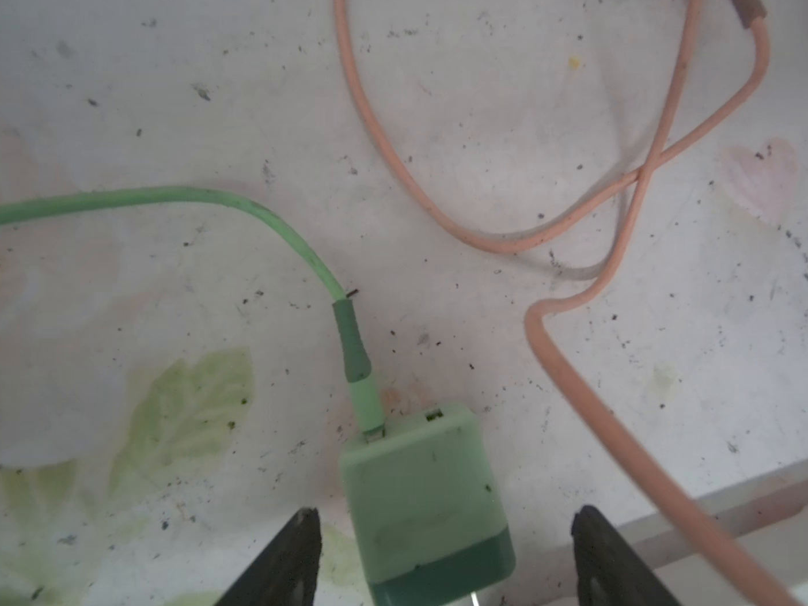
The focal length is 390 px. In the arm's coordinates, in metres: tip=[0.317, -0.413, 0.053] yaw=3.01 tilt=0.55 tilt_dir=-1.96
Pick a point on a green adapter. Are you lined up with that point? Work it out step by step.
Green adapter: at (429, 522)
Where the gripper would land: (439, 515)
Error right in the image ≈ -0.003 m
Error up in the image ≈ -0.001 m
Image right, in the arm's axes = (cos(yaw), sin(yaw)) = (cos(3.01), sin(3.01)) = (-0.991, 0.131)
Image up, in the arm's axes = (-sin(yaw), cos(yaw)) = (-0.131, -0.991)
Move = error right × image right + error up × image up = -0.003 × (-0.991, 0.131) + (-0.001) × (-0.131, -0.991) = (0.003, 0.001) m
New position = tip + move = (0.317, -0.413) + (0.003, 0.001) = (0.320, -0.412) m
Length of the move = √(0.003² + 0.001²) = 0.003 m
Lined up (within 0.02 m)? 0.003 < 0.02, so yes
